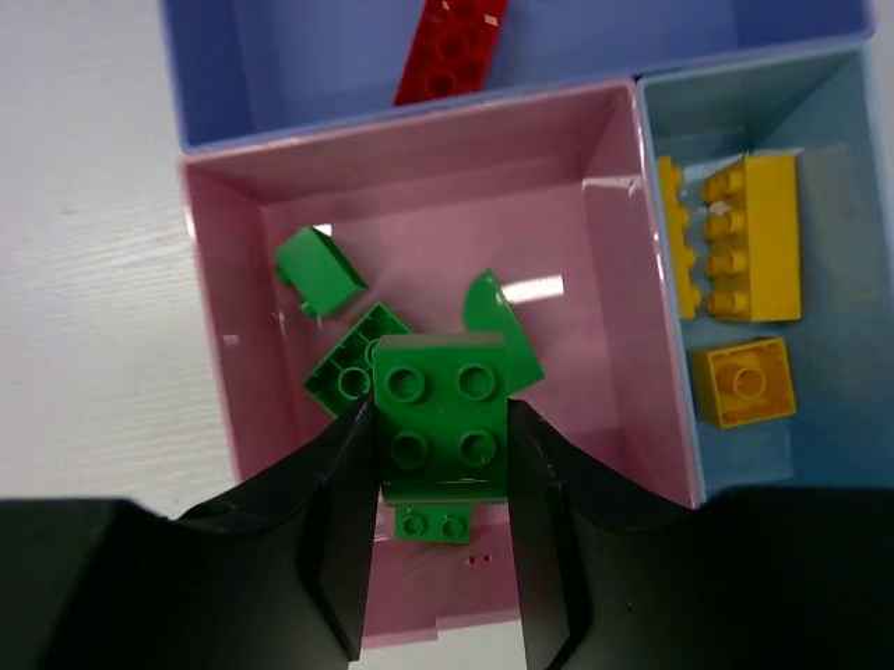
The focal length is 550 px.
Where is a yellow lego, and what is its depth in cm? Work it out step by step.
Pixel: (752, 265)
Edges: (748, 158), (754, 321)
Span in pixels = √((754 - 748)² + (321 - 158)²) = 163 px
Real span ≈ 6.2 cm
Distance from the camera = focal length × real span / span in pixels = 550 × 6.2 / 163 = 20.9 cm
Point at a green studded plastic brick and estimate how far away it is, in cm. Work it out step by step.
Pixel: (312, 265)
Edges: (289, 239), (341, 306)
Span in pixels = √((341 - 289)² + (306 - 239)²) = 85 px
Real span ≈ 3.2 cm
Distance from the camera = focal length × real span / span in pixels = 550 × 3.2 / 85 = 20.7 cm
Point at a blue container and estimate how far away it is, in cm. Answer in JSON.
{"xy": [266, 69], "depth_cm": 24.2}
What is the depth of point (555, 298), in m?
0.24
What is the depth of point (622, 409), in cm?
23.4
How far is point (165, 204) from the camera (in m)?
0.25
